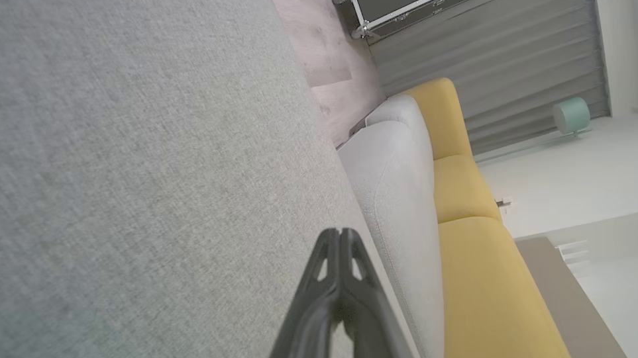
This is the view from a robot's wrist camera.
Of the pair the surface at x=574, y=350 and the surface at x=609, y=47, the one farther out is the surface at x=609, y=47.
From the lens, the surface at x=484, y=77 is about 10.7 ft away.
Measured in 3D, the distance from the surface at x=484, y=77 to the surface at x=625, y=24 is 4.0 ft.
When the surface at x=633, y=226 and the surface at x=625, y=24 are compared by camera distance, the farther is the surface at x=625, y=24.
